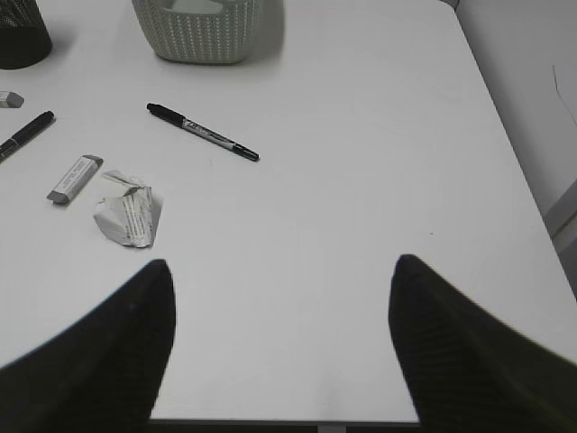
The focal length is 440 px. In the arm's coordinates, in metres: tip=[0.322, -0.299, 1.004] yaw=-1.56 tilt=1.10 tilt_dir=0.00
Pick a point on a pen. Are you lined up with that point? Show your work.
Pen: pixel (160, 112)
Spot straight below the gripper: below the picture
Offset right in the picture: about -0.123 m
Offset up in the picture: about 0.315 m
Picture right, in the arm's axes = (cos(yaw), sin(yaw)) = (cos(-1.56), sin(-1.56)) = (0.011, -1.000)
Picture up, in the arm's axes = (-sin(yaw), cos(yaw)) = (1.000, 0.011)
Move = offset right * picture right + offset up * picture up = -0.123 * (0.011, -1.000) + 0.315 * (1.000, 0.011) = (0.314, 0.126) m
Goal = tip + move = (0.322, -0.299) + (0.314, 0.126) = (0.636, -0.173) m
Length of the move = sqrt(0.314^2 + 0.126^2) = 0.338 m
Lined up (within 0.02 m)? 0.338 >= 0.02, so no
